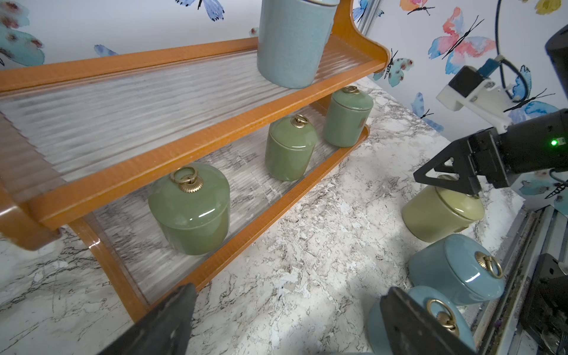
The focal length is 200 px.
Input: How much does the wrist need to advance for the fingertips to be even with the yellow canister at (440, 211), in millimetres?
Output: About 190 mm, forward only.
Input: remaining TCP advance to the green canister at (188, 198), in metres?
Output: About 0.094 m along the axis.
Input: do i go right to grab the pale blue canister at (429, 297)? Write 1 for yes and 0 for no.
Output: 1
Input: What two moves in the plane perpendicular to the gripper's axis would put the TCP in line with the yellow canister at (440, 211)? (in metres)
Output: Move 0.236 m right and 0.089 m down.
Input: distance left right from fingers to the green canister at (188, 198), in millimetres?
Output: 91 mm left or so.
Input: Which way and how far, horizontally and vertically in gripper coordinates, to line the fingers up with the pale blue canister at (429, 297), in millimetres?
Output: You'd move 144 mm right and 102 mm down.
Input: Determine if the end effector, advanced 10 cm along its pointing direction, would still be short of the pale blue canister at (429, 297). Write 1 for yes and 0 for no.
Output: 0
